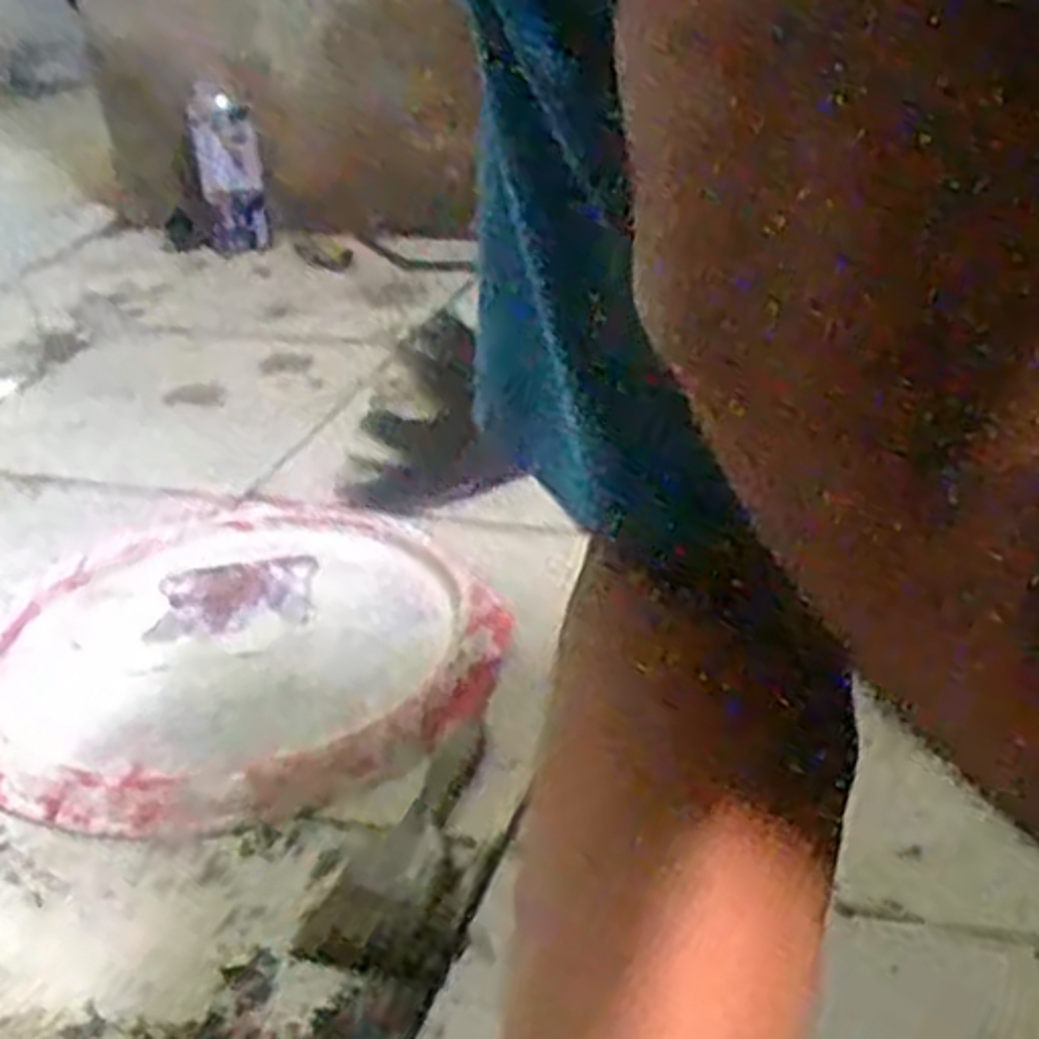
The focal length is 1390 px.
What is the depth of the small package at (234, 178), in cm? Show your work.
Edge pixels: (212, 82), (246, 251)
Physical size: about 18.7 cm
Size in pixels = sqrt((246 - 212)^2 + (251 - 82)^2) = 172 px
Depth = focal length * physical size / size in pixels = 1390 * 18.7 / 172 = 151.1 cm
